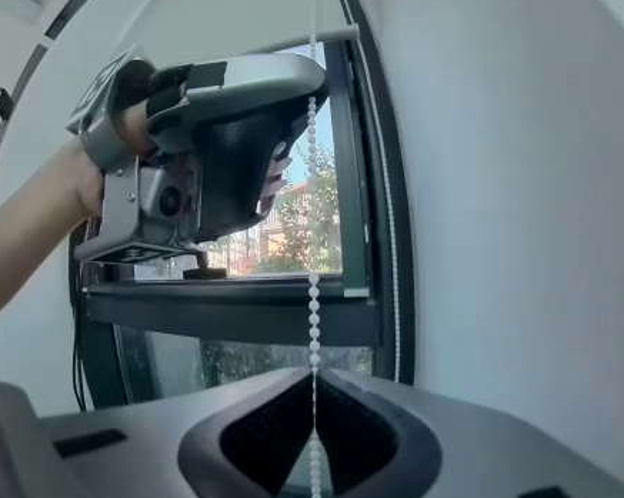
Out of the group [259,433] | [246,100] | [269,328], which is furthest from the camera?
[269,328]

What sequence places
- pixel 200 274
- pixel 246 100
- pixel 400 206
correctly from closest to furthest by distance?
pixel 246 100 < pixel 400 206 < pixel 200 274

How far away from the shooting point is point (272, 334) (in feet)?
0.980

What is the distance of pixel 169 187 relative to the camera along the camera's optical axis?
0.108 m

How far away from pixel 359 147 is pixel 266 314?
0.272m

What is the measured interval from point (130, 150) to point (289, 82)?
102mm

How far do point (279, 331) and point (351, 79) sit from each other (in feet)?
1.338

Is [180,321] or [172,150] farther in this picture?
[180,321]

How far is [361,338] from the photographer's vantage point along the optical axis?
0.272m

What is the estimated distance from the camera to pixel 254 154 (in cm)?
12.8

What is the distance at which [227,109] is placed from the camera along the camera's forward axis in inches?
4.09

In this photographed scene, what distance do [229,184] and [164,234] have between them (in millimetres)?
50

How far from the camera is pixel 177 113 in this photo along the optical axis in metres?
0.098

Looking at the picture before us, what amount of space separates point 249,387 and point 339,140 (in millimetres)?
308

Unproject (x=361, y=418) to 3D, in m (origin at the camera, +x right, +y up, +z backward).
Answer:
(0.018, -0.062, -0.065)

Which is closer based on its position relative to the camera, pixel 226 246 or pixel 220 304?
pixel 220 304

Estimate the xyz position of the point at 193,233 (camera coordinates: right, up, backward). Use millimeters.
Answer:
(-81, 12, -137)

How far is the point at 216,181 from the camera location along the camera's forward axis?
0.431 ft

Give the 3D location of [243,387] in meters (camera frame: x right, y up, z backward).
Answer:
(-0.028, -0.056, -0.075)

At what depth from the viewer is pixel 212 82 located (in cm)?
9.1

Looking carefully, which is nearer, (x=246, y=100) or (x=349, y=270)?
(x=246, y=100)

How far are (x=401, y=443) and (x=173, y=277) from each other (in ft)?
1.783

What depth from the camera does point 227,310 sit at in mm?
314
